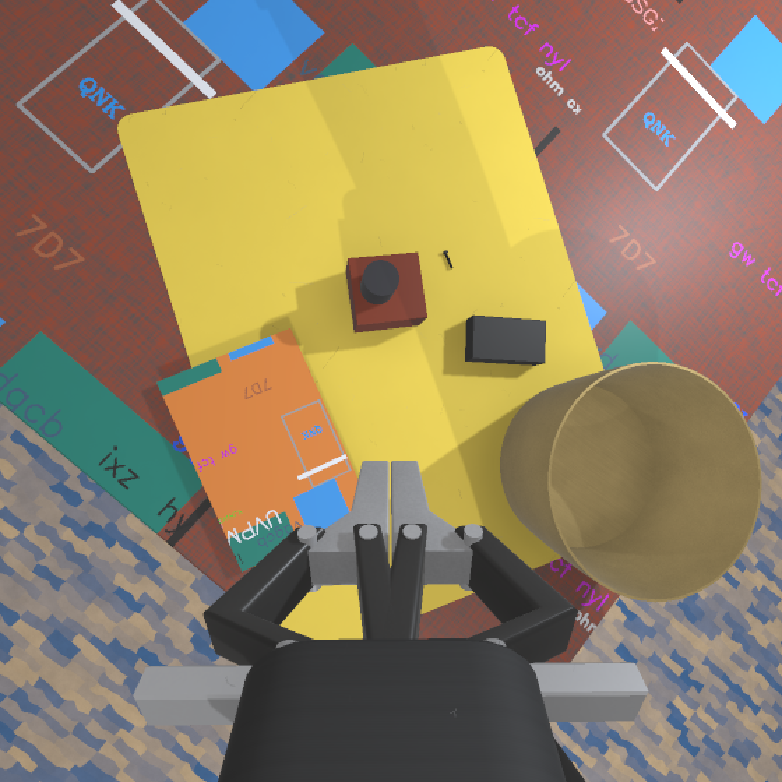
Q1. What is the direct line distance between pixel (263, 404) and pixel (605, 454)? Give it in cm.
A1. 32.8 cm.

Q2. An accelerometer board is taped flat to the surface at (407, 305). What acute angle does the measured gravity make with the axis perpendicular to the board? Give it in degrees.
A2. 0°.

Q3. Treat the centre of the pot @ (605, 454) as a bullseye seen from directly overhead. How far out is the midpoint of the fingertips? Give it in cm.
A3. 22.9 cm.

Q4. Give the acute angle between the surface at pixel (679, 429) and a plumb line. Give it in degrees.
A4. 5°.

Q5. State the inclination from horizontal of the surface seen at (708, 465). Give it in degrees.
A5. 86°.

